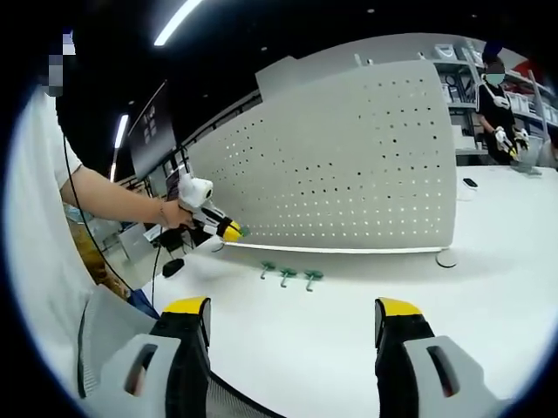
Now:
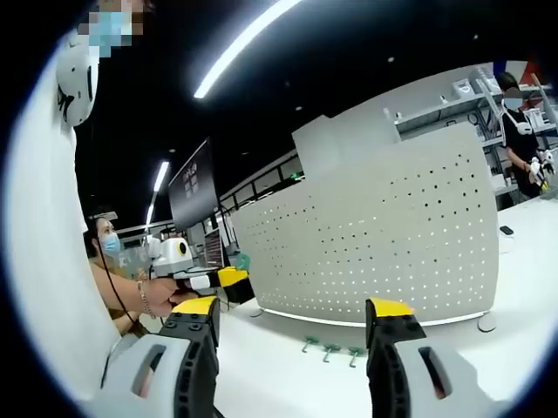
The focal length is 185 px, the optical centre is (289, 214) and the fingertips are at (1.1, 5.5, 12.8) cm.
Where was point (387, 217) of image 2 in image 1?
[341, 149]
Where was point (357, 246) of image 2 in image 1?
[311, 178]
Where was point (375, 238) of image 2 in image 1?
[329, 171]
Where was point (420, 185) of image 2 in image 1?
[376, 122]
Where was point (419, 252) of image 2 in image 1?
[373, 187]
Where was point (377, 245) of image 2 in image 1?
[332, 178]
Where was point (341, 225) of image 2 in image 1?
[296, 154]
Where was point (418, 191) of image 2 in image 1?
[373, 127]
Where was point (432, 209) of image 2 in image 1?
[387, 147]
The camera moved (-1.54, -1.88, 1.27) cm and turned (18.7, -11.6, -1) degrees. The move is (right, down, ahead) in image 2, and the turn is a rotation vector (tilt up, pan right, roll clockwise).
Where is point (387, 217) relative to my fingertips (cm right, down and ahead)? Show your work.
In image 1: (341, 149)
Lens distortion: small
Without the rotation = (341, 149) rotated by (-18.7, 11.6, 1) degrees = (381, 211)
Parallax in x = 381 − 387 = -6 px, too small to triangulate
Estimated depth ≈ 30.4 cm
Right of the camera ≈ 17.8 cm
Down from the camera ≈ 0.5 cm
From the fingertips = (right, down, depth) − fingertips = (17.8, 0.5, 30.4) − (1.1, 5.5, 12.8) = (16.7, -5.0, 17.6) cm
Between the fingers? no
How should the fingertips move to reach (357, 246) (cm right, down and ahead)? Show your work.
In image 1: (311, 178)
Lens distortion: small
Without the rotation = (311, 178) rotated by (-18.7, 11.6, 1) degrees = (351, 240)
Parallax in x = 351 − 357 = -6 px, too small to triangulate
Estimated depth ≈ 35.2 cm
Right of the camera ≈ 13.5 cm
Down from the camera ≈ 6.4 cm
From the fingertips = (right, down, depth) − fingertips = (13.5, 6.4, 35.2) − (1.1, 5.5, 12.8) = (12.4, 0.9, 22.4) cm
Between the fingers? no
